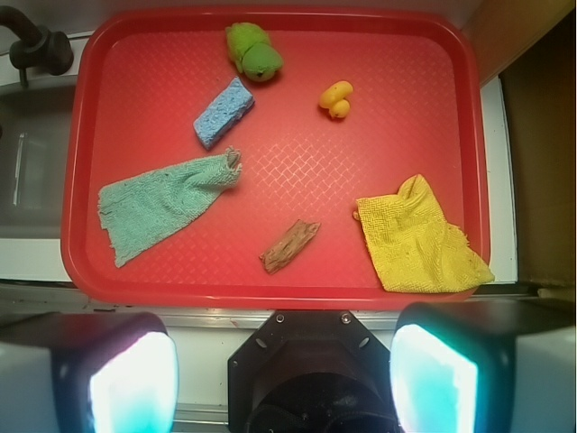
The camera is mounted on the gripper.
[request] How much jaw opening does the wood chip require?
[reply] about 0.023m
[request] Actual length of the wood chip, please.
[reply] about 0.065m
